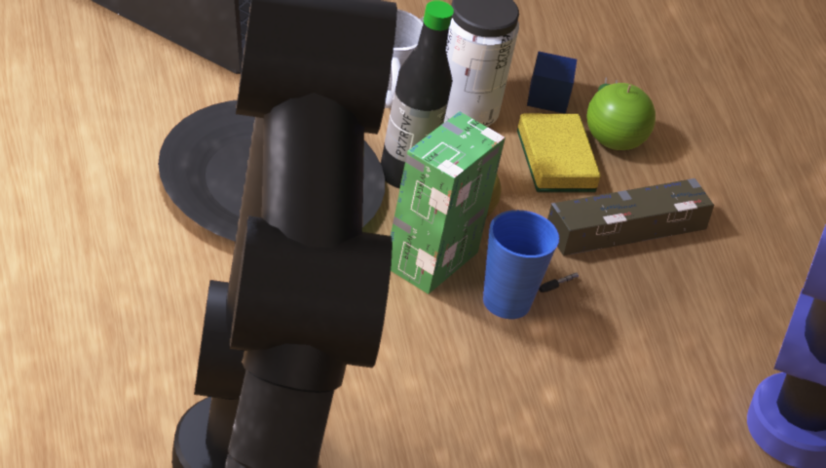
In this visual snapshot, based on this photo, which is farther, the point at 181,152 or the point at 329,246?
the point at 181,152

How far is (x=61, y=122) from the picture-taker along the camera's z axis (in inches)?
111.32

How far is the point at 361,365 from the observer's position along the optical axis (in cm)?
206.3

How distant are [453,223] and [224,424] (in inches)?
15.39

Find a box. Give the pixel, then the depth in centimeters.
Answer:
(444, 201), 263.0 centimeters

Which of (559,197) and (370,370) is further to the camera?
(559,197)

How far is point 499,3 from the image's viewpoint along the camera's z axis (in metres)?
2.866

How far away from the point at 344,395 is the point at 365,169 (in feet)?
1.117

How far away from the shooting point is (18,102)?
9.319 feet

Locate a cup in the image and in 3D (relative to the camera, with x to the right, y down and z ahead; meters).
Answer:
(516, 261), at (0.107, 0.029, 2.639)

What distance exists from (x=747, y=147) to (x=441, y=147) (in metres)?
0.505

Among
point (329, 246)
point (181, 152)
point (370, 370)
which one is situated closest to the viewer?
point (329, 246)

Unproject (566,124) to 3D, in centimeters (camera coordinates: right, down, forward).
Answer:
(17.6, -12.6, 292.5)

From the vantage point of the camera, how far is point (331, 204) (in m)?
2.033

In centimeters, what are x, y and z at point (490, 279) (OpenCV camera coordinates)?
(8.1, 4.8, 268.2)

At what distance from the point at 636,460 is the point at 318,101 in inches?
27.90

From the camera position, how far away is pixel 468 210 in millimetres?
2684

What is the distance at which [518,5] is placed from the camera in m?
3.126

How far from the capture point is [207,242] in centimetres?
272.1
